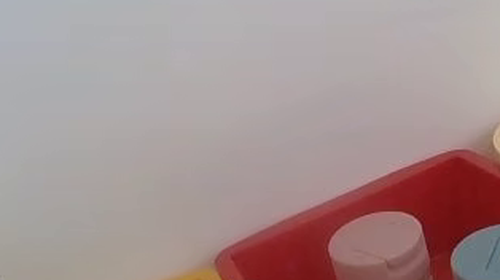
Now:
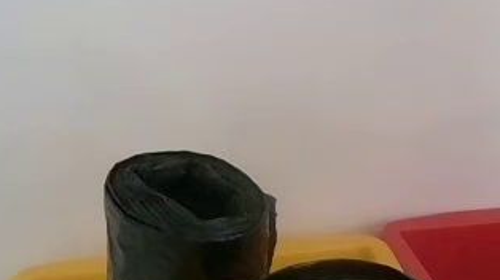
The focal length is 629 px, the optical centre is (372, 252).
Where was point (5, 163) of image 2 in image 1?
out of view
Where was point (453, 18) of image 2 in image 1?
[172, 60]
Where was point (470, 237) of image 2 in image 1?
[295, 238]
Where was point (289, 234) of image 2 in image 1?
out of view
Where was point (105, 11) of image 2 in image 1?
out of view
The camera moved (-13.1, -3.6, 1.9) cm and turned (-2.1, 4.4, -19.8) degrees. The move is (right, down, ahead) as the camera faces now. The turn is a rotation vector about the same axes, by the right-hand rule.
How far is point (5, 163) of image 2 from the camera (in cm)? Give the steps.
Same point in image 1: out of view, so can't triangulate
Estimated depth: about 28.5 cm
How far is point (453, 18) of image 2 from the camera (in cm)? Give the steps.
Same point in image 1: (172, 60)
Lens distortion: small
With the camera's turn undone = (172, 60) rotated by (2.1, -4.4, 19.8) degrees = (200, -37)
Parallax in x = 200 - 453 = -253 px
Pixels from centre = 200 - 372 = -172 px
Depth = (focal length * move right - pixels from centre * move ahead) / parallax = (629 * (-13.1) - (-172) * 1.9) / (-253) = (-8239.9 - (-326.8)) / (-253) = -7913.1 / (-253) = 31.3 cm
